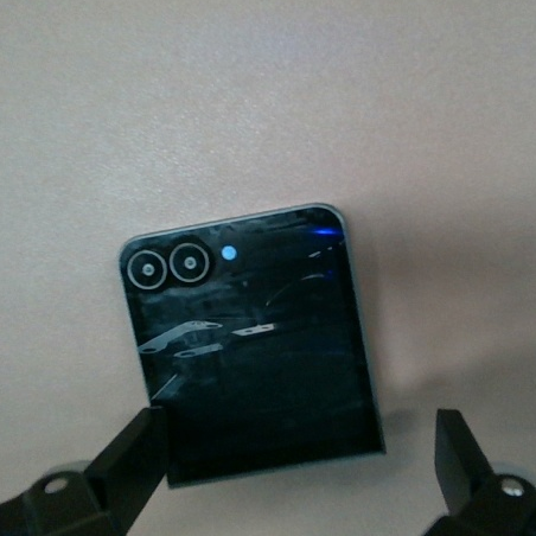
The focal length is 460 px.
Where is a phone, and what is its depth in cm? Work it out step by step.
Position in the image: (243, 305)
Edge pixels: (227, 220), (272, 468)
Apparent size = √((272 − 227)² + (468 − 220)²) = 252 px
True size ≈ 8.2 cm
Distance = focal length × true size ÷ apparent size = 460 × 8.2 ÷ 252 = 15.0 cm
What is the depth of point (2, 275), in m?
0.153
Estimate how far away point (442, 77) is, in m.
0.146
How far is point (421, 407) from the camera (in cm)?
15.7
